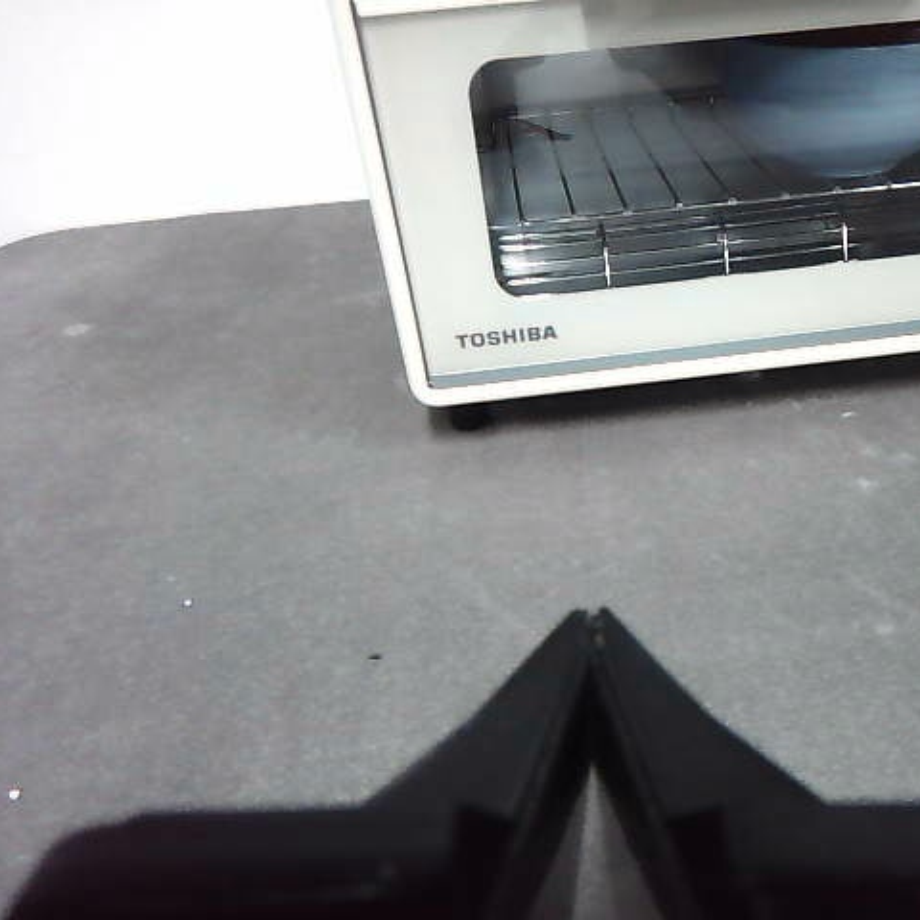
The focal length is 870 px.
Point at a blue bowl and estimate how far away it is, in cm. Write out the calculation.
Pixel: (846, 114)
Edge pixels: (855, 47), (858, 176)
Apparent span = √((858 − 855)² + (176 − 47)²) = 129 px
Real span ≈ 4.5 cm
Depth = focal length × real span / apparent span = 870 × 4.5 / 129 = 30.3 cm
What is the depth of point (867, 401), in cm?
39.0
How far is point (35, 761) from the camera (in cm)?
25.6
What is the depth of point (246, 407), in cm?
42.3
